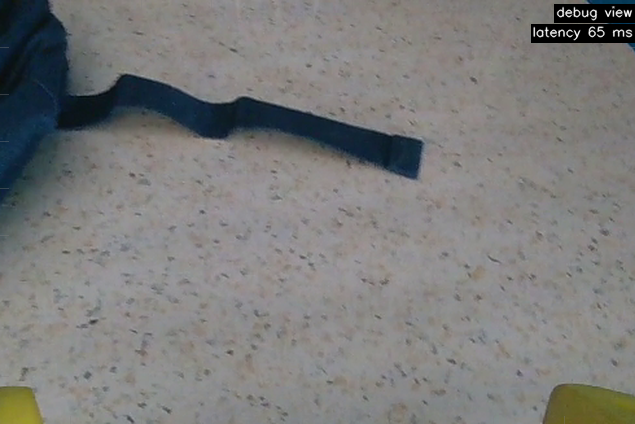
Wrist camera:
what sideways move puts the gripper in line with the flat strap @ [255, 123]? left by 16 millimetres
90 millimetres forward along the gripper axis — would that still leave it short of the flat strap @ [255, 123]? yes
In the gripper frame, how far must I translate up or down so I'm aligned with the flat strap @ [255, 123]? up by 7 millimetres
